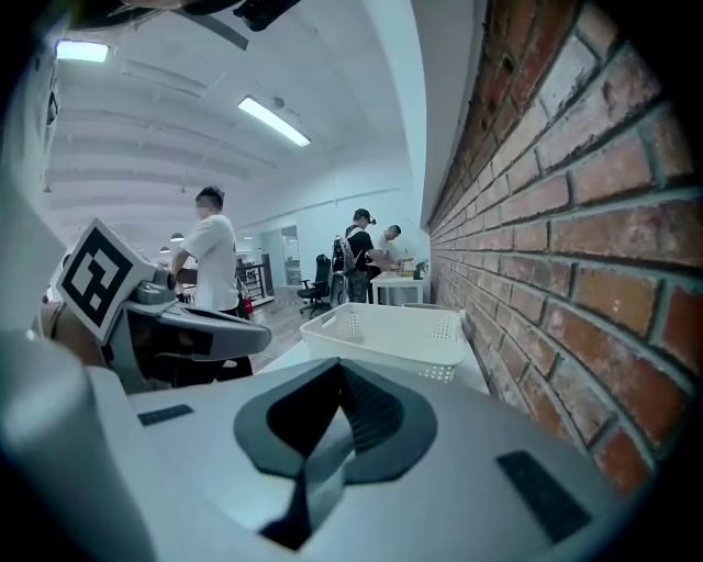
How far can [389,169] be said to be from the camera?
2464 mm

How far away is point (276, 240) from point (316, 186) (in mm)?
1618

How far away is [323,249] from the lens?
3.23 meters

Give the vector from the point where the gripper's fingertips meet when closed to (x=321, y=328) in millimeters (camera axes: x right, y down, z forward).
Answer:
(-59, 87, 352)

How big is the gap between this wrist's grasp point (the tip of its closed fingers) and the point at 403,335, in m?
0.44

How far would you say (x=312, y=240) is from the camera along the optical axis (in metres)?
3.29

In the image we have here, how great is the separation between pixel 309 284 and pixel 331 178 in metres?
2.13

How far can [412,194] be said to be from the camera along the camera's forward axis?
7.974 ft

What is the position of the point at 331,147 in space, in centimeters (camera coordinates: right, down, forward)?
(-25.5, -257.6, 271.9)

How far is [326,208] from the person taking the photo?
9.928 ft

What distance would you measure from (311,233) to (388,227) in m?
1.53

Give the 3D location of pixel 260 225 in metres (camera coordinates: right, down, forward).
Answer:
(-2.114, -1.376, 3.836)

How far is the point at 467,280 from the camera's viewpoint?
59.5 cm

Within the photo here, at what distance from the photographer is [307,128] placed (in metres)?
2.10

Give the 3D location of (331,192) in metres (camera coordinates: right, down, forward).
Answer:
(-0.249, -1.653, 2.919)

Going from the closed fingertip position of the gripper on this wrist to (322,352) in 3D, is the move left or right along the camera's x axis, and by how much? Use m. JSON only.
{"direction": "left", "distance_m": 0.042}

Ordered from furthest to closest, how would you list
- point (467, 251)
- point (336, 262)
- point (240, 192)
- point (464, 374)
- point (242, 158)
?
point (240, 192) > point (242, 158) > point (336, 262) > point (467, 251) > point (464, 374)

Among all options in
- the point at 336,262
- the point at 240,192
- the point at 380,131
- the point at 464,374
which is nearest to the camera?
the point at 464,374

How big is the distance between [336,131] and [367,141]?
0.59 metres

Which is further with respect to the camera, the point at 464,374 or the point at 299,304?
the point at 299,304

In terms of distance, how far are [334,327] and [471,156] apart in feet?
2.35

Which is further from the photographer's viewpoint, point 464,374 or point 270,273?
point 270,273

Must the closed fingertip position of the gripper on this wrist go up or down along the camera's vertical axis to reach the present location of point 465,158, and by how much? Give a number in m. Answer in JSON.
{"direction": "up", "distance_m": 0.493}

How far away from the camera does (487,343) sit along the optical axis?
36.2 centimetres

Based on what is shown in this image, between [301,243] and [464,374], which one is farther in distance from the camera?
[301,243]

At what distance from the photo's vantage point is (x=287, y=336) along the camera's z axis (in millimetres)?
2266

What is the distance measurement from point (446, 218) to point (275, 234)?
368.4 cm
